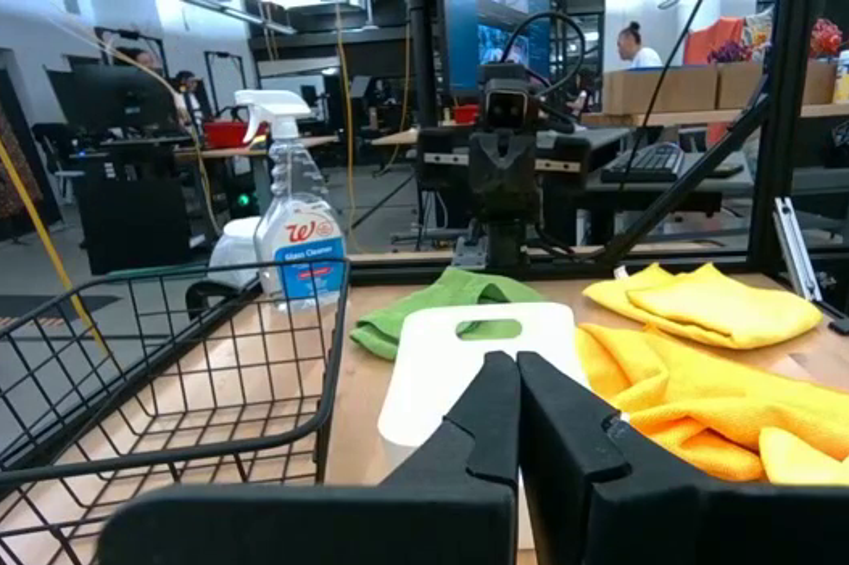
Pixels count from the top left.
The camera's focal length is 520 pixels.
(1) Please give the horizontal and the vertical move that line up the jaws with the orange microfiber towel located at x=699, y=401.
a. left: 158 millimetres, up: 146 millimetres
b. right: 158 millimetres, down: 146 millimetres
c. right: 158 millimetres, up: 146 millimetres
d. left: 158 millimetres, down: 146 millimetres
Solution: b
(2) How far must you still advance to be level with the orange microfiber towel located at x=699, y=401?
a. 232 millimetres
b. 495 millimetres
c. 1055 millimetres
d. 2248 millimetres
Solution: a
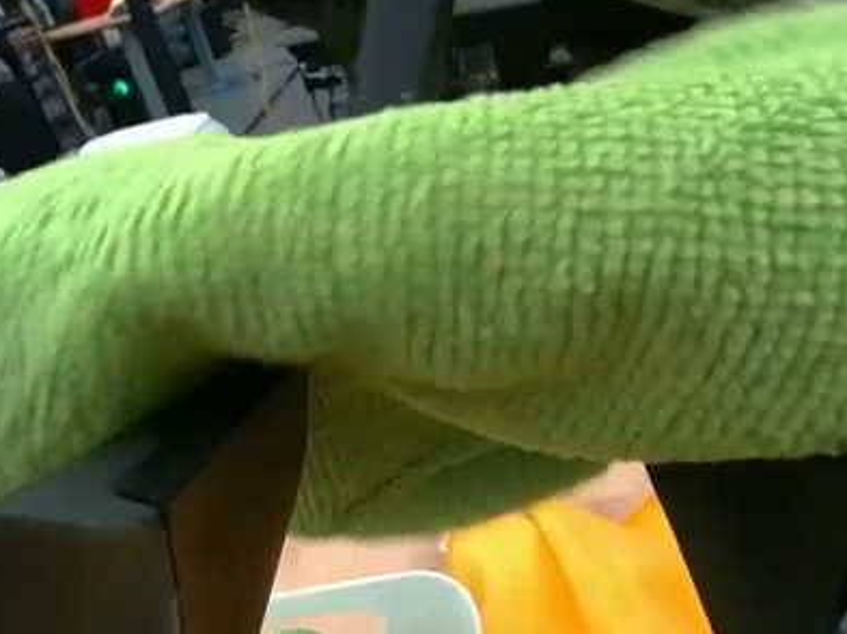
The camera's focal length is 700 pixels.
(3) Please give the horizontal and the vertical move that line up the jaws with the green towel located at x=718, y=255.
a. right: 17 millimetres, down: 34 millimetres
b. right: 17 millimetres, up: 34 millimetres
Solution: b
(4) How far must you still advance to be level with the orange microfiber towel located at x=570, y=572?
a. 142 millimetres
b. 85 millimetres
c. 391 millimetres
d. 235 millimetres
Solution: a
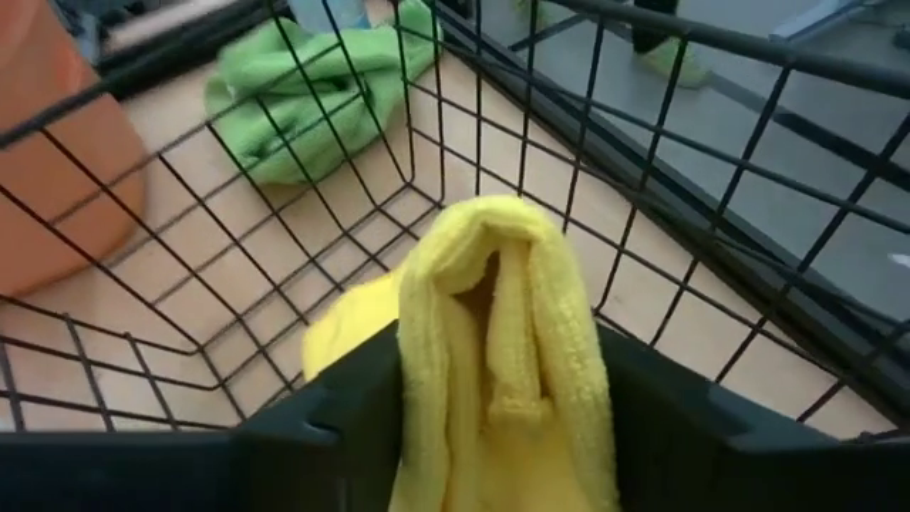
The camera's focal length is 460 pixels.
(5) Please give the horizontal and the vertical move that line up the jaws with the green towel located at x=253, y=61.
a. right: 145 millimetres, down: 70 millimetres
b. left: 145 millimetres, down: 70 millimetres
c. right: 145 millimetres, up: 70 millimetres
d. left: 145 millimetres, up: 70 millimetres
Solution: d
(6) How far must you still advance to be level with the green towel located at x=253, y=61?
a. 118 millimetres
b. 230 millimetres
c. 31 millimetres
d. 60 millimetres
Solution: b
